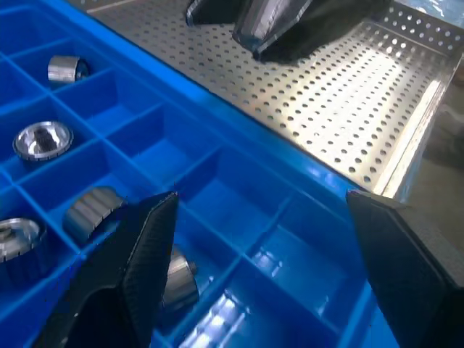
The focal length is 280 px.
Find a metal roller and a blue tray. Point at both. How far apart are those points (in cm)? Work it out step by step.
Metal roller: at (67, 69), depth ~ 21.5 cm
Blue tray: at (264, 228), depth ~ 15.5 cm
Offset in the image plane ~ 18.3 cm
Depth offset = 21.5 - 15.5 = 6.0 cm
Straight-line distance = sqrt(offset in the image plane**2 + depth offset**2) = sqrt(18.3**2 + 6.0**2) = 19.3 cm
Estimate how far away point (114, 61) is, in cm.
21.2
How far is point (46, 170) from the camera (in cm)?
15.6
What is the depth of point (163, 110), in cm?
20.4
